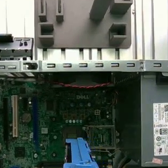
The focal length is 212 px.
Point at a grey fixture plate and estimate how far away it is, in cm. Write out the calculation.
Pixel: (81, 10)
Edge pixels: (35, 12), (131, 12)
Span in the image = 131 - 35 = 96 px
Physical span: about 21.0 cm
Depth = focal length * physical span / span in the image = 212 * 21.0 / 96 = 46.4 cm
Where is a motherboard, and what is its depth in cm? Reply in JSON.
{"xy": [47, 125], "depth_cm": 44.4}
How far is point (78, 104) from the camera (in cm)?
44.6
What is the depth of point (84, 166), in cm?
14.3
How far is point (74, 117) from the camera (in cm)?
44.0
